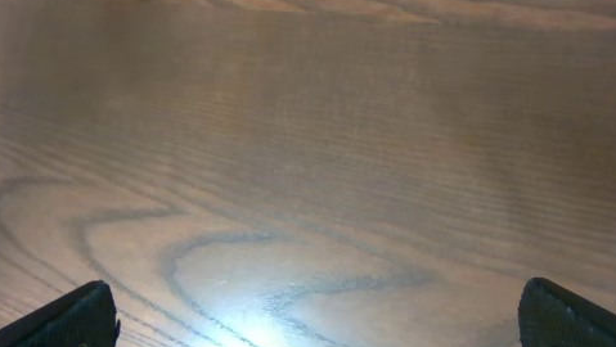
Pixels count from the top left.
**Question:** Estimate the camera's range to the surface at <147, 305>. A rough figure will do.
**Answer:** 13 inches

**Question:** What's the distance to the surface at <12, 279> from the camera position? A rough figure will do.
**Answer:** 15 inches

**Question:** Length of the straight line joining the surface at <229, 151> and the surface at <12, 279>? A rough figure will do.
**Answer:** 9 inches

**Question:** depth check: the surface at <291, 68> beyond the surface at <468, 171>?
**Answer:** yes

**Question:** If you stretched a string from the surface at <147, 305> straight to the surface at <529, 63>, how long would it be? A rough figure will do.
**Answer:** 13 inches

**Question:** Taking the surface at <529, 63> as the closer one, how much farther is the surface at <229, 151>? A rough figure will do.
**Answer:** 2 inches

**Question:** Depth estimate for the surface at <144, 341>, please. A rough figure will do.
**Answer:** 13 inches

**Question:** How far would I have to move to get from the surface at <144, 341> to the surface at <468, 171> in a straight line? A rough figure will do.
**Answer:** 11 inches

